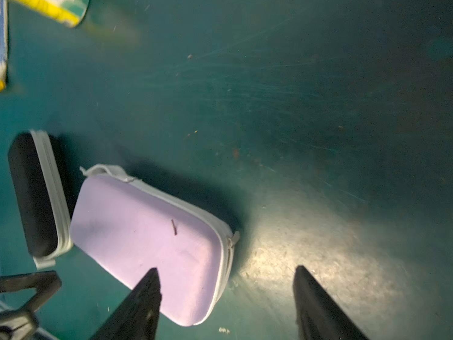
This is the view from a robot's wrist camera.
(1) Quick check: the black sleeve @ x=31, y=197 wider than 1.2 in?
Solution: yes
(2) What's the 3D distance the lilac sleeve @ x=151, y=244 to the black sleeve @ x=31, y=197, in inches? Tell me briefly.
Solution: Measured in 3D, the distance from the lilac sleeve @ x=151, y=244 to the black sleeve @ x=31, y=197 is 9.5 in.
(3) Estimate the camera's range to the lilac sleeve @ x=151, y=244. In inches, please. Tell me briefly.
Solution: The camera sees the lilac sleeve @ x=151, y=244 at a depth of 6.8 in.
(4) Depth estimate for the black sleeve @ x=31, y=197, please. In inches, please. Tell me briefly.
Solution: The estimated depth of the black sleeve @ x=31, y=197 from the camera is 11.4 in.
